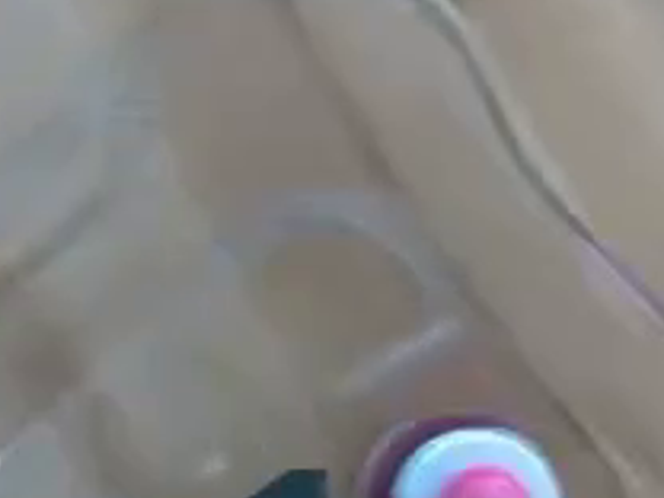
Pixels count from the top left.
What's the distance from my viewpoint to the spot at pixel (486, 17) (cm)? Digits only.
Answer:
29.8
Tell me the distance from the viewpoint to the spot at pixel (438, 106). In cm, please. Digits only.
Answer:
29.3
What's the depth to the spot at pixel (646, 145) (cm)? Digits only.
Answer:
29.1
How far is the spot at pixel (301, 154) from me, looking through this camera (cm)? Digits only.
Answer:
29.0
